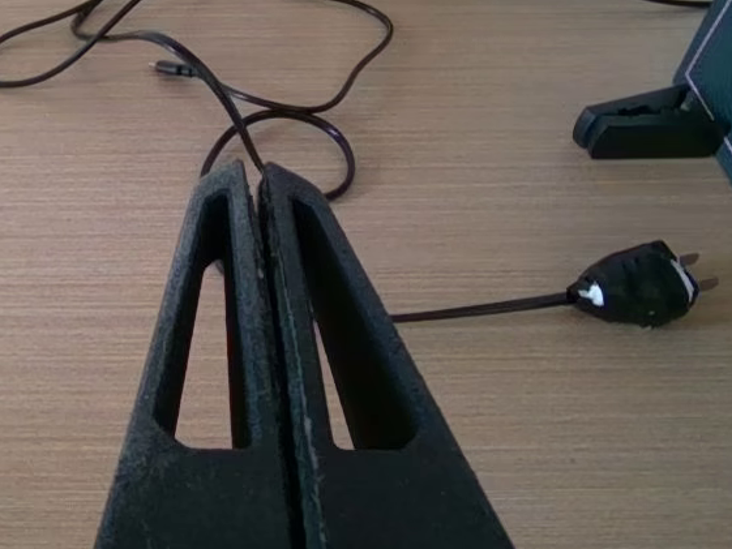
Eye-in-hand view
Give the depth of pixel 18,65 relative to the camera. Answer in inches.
16.3 inches
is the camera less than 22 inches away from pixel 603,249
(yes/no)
yes
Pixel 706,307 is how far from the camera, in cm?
37.8 centimetres
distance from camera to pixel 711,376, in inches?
14.0 inches
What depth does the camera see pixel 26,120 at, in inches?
15.3 inches
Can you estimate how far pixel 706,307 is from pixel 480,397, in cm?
10.9 centimetres
